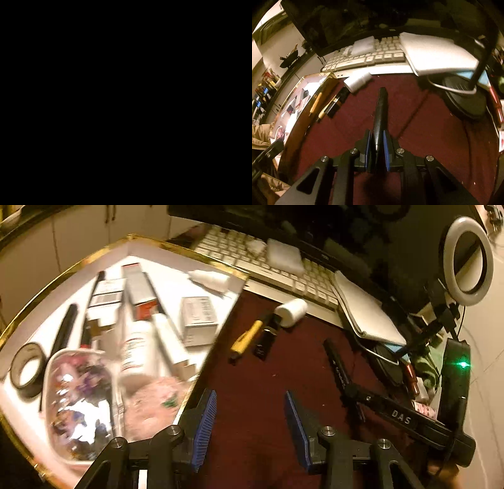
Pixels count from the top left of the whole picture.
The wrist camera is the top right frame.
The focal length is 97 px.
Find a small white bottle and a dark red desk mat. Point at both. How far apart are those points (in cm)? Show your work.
Small white bottle: at (357, 81), depth ≈ 19.3 cm
Dark red desk mat: at (425, 129), depth ≈ 12.3 cm
Offset in the image plane ≈ 13.7 cm
Depth offset = 19.3 - 12.3 = 7.0 cm
Straight-line distance = √(offset in the image plane² + depth offset²) = √(13.7² + 7.0²) = 15.4 cm
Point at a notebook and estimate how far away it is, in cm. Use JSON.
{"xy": [433, 53], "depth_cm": 14.9}
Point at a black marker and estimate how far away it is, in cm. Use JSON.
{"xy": [380, 113], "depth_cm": 14.3}
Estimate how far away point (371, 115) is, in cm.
16.2
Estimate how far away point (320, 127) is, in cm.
18.1
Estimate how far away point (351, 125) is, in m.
0.164
